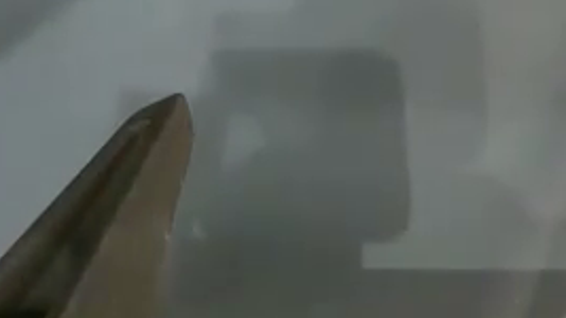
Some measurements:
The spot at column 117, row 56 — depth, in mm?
179 millimetres.
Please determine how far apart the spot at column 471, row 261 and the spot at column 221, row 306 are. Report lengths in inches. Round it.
Roughly 2 inches in a straight line.
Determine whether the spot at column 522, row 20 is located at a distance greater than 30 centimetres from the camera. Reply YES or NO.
NO
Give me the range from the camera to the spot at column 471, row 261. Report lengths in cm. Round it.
It's roughly 15 centimetres from the lens.
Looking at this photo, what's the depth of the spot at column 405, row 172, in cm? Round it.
15 centimetres, roughly.
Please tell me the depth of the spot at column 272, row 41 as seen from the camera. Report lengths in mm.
Maybe 173 millimetres.
